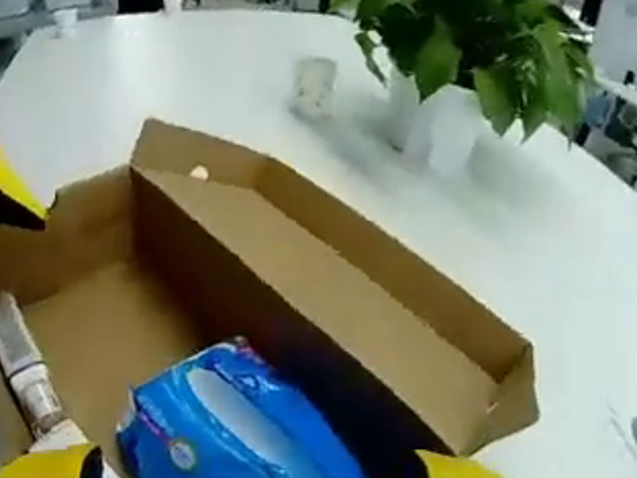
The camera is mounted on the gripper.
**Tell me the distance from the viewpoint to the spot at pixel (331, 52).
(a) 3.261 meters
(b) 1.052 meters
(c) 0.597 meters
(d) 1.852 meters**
b

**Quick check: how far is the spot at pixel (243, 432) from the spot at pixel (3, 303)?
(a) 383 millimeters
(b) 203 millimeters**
b

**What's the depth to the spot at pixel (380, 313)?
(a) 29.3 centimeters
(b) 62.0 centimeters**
a

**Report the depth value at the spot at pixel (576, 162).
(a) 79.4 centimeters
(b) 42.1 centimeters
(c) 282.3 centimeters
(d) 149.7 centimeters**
a

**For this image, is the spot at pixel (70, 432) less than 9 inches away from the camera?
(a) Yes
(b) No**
a

